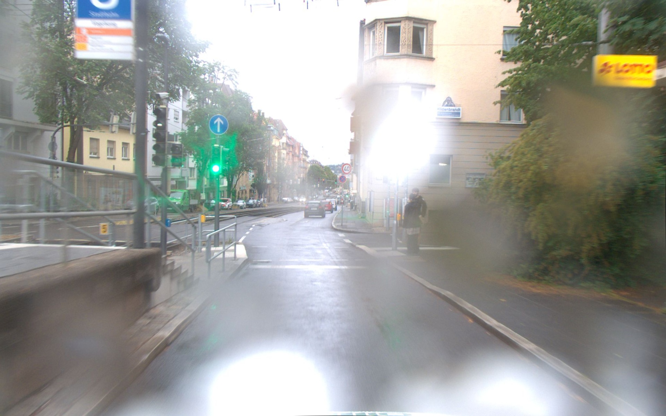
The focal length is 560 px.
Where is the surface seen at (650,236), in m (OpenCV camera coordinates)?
(5.29, 0.51, 9.50)

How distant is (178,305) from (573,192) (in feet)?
21.6

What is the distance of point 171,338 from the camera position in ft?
20.0

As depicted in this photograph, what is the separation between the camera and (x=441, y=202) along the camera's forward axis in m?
29.2

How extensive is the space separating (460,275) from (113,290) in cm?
758

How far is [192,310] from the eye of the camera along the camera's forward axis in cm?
736

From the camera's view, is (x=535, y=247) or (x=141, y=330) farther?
(x=535, y=247)

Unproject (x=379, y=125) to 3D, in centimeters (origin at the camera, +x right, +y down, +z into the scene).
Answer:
(211, -391, 2889)

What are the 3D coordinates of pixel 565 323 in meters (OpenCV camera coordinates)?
(2.69, 1.34, 6.66)

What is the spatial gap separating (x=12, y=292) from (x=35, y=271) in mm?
908

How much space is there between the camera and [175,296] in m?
8.10

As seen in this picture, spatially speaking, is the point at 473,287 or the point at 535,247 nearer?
the point at 473,287

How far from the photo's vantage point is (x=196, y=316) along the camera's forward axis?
7372mm

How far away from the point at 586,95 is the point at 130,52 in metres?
8.32

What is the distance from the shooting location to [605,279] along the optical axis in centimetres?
939

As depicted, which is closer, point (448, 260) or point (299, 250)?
point (448, 260)

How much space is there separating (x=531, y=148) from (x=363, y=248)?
8.41 metres

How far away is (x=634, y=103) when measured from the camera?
1265cm

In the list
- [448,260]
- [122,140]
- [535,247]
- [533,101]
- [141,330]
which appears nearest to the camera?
[141,330]

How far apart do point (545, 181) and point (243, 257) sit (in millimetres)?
7200

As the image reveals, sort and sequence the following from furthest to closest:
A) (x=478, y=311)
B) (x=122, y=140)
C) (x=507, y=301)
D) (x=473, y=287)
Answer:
1. (x=122, y=140)
2. (x=473, y=287)
3. (x=507, y=301)
4. (x=478, y=311)

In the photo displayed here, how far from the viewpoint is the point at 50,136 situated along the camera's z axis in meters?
40.2

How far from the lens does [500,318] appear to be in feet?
23.0
